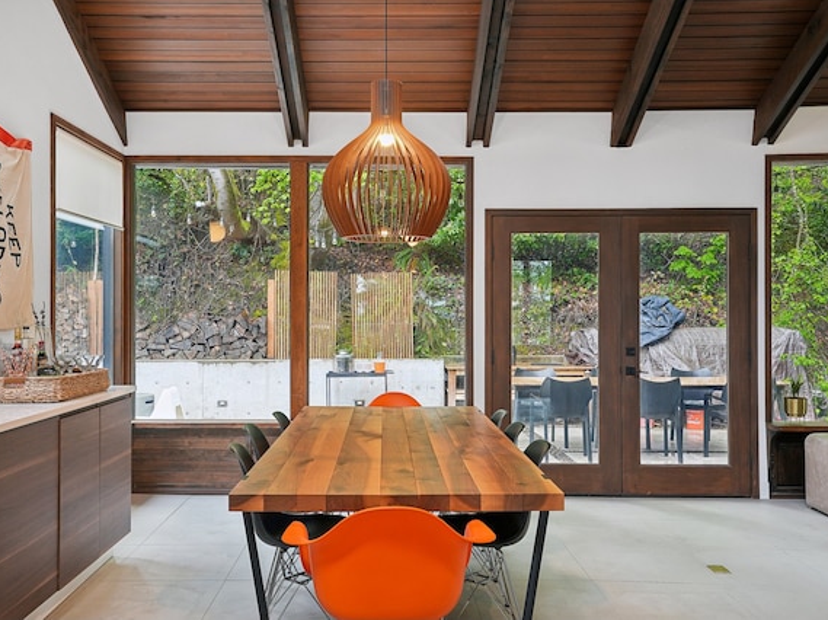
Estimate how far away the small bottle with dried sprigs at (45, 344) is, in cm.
363.6
